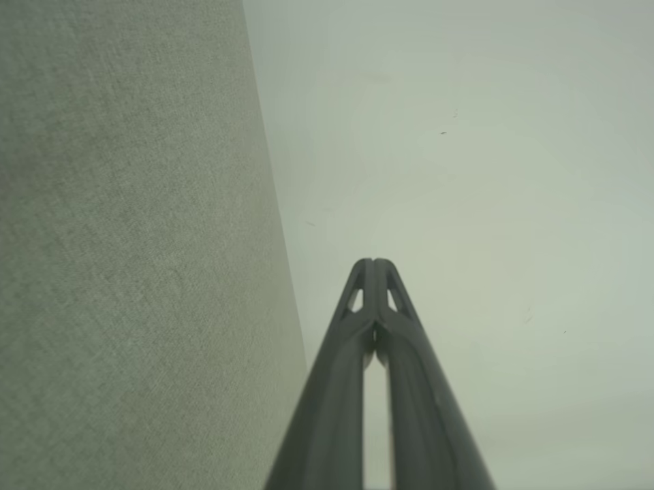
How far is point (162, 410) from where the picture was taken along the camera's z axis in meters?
0.203

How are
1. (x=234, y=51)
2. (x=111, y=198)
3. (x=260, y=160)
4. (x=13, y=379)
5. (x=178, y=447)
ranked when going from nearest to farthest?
(x=13, y=379), (x=111, y=198), (x=178, y=447), (x=234, y=51), (x=260, y=160)

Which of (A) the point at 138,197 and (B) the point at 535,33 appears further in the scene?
(B) the point at 535,33

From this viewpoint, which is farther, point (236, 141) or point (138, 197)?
point (236, 141)

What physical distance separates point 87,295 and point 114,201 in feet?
0.152

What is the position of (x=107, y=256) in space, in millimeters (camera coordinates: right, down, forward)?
(-105, 6, 167)

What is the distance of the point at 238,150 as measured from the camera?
0.316 meters

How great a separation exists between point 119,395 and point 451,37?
0.538 metres

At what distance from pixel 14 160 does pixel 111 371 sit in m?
0.102

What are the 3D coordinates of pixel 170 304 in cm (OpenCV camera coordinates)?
(-9.6, 3.7, 21.2)

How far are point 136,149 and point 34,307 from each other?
9.1cm

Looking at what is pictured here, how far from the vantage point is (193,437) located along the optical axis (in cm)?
23.5

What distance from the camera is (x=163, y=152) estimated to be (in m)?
0.206

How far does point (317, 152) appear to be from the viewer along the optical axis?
1.744ft

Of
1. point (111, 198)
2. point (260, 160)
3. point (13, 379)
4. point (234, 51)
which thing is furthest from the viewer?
point (260, 160)

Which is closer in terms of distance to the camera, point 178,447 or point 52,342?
point 52,342

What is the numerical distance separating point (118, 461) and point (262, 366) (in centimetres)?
21.0

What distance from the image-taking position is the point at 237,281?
12.16 inches

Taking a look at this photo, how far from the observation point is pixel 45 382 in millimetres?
138

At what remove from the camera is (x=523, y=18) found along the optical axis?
0.427 meters

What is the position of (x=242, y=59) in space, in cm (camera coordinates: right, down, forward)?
(-8.0, -17.9, 33.0)

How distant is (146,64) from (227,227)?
130 mm

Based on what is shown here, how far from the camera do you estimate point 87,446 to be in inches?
6.08
